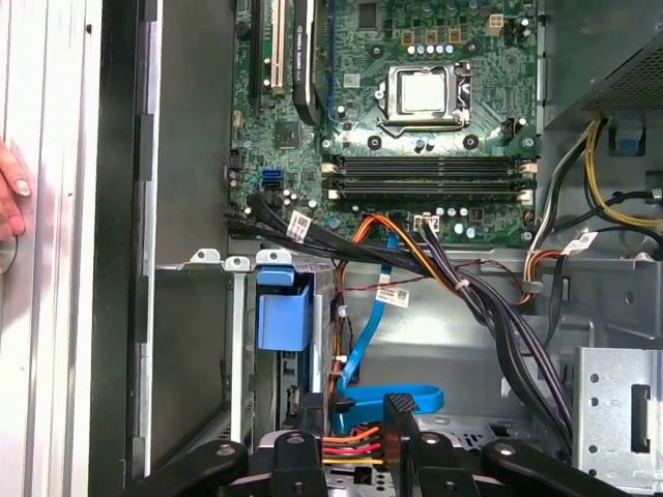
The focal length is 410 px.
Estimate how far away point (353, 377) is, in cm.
34.0
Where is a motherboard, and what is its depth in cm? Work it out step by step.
Position in the image: (390, 108)
Endpoints: (233, 112), (536, 124)
Span in pixels = √((536 − 233)² + (124 − 112)²) = 303 px
True span ≈ 24.6 cm
Depth = focal length × true span ÷ span in pixels = 410 × 24.6 ÷ 303 = 33.3 cm
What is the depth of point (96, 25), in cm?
39.0
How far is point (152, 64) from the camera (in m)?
0.196
